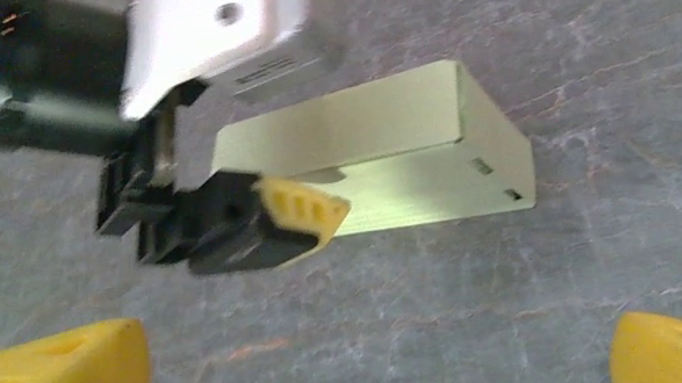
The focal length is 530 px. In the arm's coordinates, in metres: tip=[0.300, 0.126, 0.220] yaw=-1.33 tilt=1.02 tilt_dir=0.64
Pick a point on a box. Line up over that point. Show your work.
Box: pixel (398, 163)
Spot straight below the gripper: (606, 372)
Offset right in the image ≈ -0.057 m
Offset up in the image ≈ 0.087 m
Image right, in the arm's axes = (cos(yaw), sin(yaw)) = (cos(-1.33), sin(-1.33)) = (0.238, -0.971)
Image up, in the arm's axes = (-sin(yaw), cos(yaw)) = (0.971, 0.238)
Move = offset right × image right + offset up × image up = -0.057 × (0.238, -0.971) + 0.087 × (0.971, 0.238) = (0.071, 0.076) m
Target = tip + move = (0.300, 0.126) + (0.071, 0.076) = (0.371, 0.202) m
Length of the move = √(0.071² + 0.076²) = 0.104 m
Lined up before the move (within 0.02 m)? 0.104 ≥ 0.02, so no
